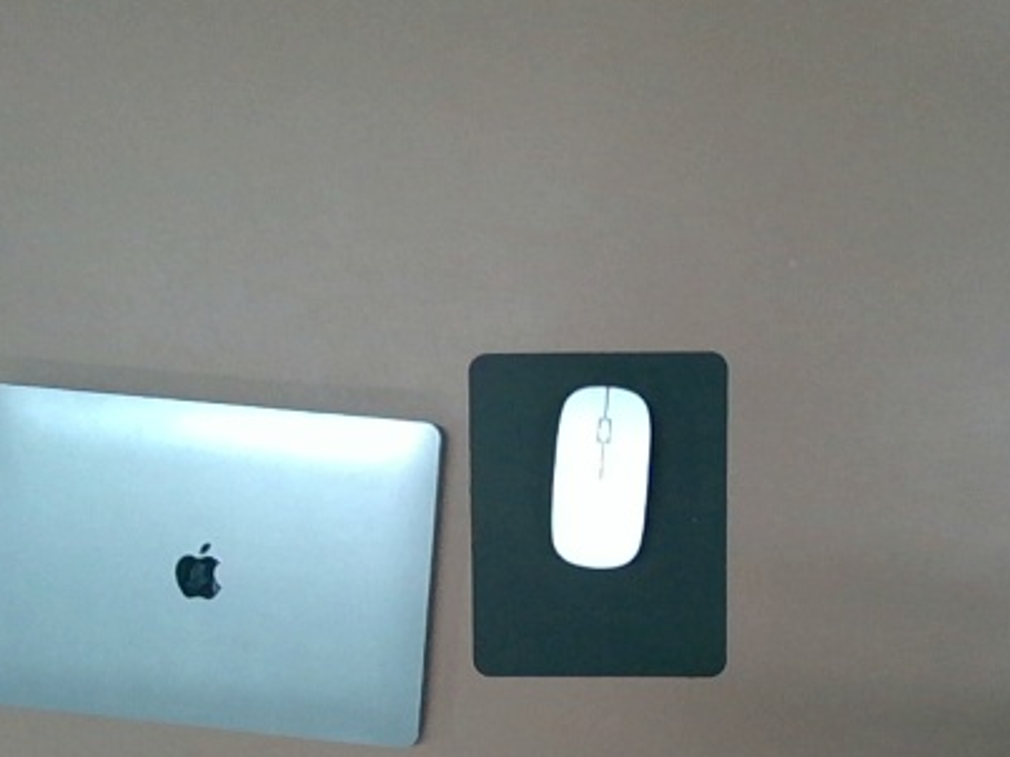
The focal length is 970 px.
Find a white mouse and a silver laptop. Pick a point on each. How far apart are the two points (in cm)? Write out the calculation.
White mouse: at (602, 429), depth ≈ 60.6 cm
Silver laptop: at (196, 565), depth ≈ 63.0 cm
Gap across the image ≈ 27.7 cm
Depth gap = 63.0 - 60.6 = 2.4 cm
Distance = √(gap across the image² + depth gap²) = √(27.7² + 2.4²) = 27.8 cm
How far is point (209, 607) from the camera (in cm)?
63.2
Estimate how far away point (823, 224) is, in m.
0.61
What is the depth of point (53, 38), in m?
0.62
